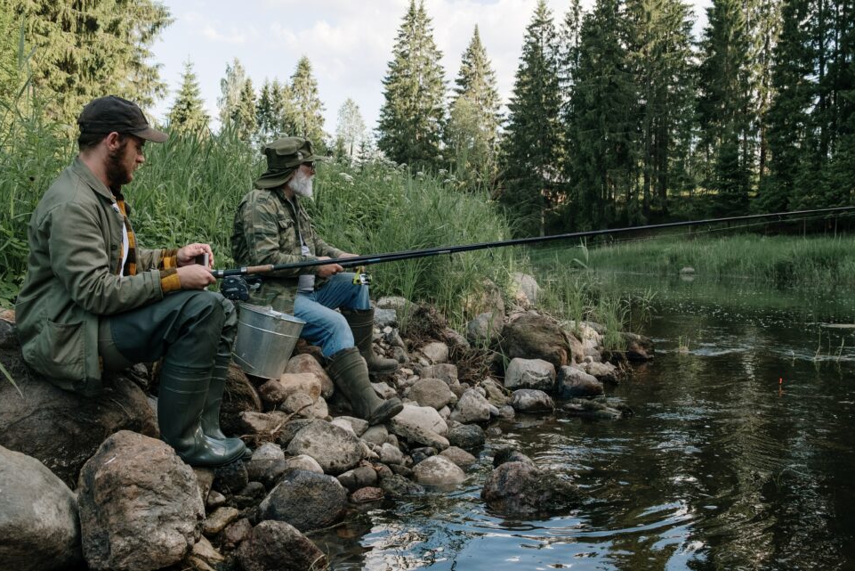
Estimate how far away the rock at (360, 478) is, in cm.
376.0
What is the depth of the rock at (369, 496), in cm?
365.6
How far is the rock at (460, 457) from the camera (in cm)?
438.7
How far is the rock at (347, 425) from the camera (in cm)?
443.8
